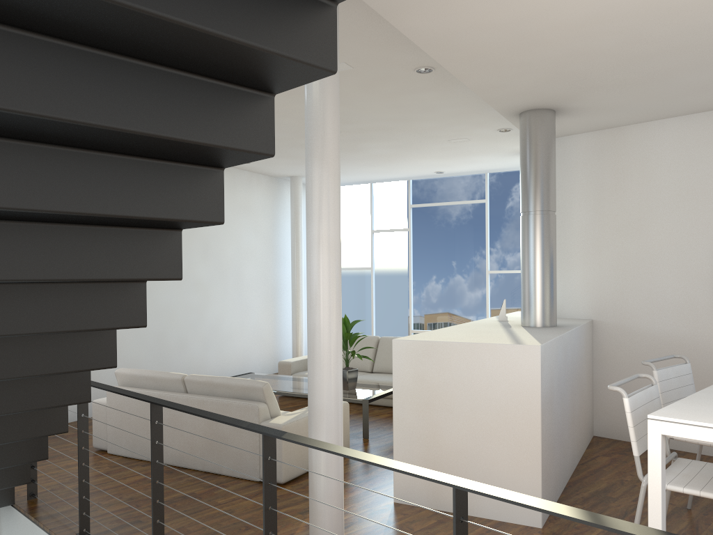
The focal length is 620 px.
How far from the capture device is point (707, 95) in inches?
141

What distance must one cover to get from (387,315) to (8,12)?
7113 mm

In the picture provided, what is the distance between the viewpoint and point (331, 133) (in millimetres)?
2562

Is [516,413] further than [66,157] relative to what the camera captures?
Yes

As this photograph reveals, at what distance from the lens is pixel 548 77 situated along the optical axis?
323 centimetres

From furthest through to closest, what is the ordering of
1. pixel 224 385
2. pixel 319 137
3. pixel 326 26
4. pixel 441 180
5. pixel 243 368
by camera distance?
pixel 441 180
pixel 243 368
pixel 224 385
pixel 319 137
pixel 326 26

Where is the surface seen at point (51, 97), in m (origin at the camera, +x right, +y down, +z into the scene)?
(-0.62, -0.38, 1.26)

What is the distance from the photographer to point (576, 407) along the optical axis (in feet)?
12.3

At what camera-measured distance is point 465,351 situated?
3002 mm

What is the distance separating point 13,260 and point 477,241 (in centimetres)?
636

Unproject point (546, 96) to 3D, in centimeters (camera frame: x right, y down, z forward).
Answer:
(110, -108, 357)

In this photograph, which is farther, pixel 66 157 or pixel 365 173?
pixel 365 173

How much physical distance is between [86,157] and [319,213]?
113cm

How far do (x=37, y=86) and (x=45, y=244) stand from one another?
60 centimetres

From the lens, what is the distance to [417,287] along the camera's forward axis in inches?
311

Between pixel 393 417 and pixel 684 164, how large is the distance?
258 cm

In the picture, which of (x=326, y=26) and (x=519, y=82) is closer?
(x=326, y=26)

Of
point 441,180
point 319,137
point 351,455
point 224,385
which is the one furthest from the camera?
point 441,180

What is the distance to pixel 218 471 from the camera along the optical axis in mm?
3665

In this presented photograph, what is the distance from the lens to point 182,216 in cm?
174

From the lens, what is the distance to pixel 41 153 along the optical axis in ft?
4.84

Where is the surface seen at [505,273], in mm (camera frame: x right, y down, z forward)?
(1776, -122, 7374)

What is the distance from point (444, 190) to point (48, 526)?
5906mm
